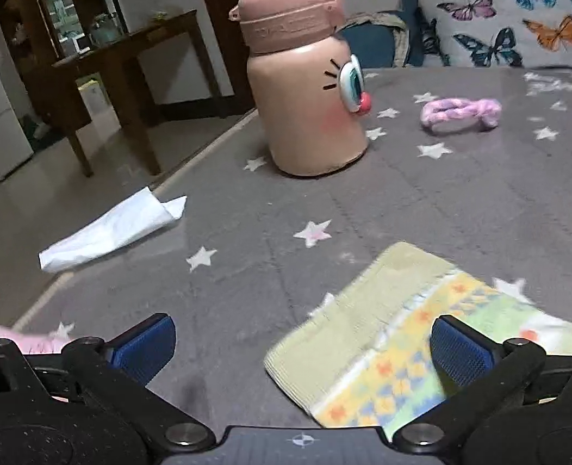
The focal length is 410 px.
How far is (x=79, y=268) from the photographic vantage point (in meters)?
0.300

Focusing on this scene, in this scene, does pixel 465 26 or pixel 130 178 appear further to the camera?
pixel 130 178

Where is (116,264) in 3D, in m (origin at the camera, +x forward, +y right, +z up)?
(0.290, -0.130, -0.025)

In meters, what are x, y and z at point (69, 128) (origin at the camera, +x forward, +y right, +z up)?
(2.532, -1.557, 0.727)

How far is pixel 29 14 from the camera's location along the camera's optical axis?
3.152 meters

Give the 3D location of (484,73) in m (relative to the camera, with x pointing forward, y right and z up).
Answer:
(0.409, 0.233, 0.188)

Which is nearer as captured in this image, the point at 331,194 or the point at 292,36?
the point at 292,36

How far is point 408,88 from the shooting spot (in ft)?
1.381

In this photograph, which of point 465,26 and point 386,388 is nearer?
point 386,388

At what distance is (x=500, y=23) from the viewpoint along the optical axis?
3.736 ft

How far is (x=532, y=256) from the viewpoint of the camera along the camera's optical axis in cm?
18.7

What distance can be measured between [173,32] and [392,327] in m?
2.487

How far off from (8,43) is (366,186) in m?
4.872

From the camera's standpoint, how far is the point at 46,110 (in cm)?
361.3

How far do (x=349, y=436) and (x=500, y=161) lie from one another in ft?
0.863

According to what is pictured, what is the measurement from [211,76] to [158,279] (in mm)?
2548

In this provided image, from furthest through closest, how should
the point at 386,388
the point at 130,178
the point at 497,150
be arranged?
the point at 130,178 > the point at 497,150 > the point at 386,388

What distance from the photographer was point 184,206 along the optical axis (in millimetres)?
332

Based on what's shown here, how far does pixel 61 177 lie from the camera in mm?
2812

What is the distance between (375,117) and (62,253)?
0.314 m

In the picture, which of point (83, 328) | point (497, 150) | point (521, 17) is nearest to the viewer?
point (83, 328)

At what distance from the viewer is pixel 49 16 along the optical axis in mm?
3316

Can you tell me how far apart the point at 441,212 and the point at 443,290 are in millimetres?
74
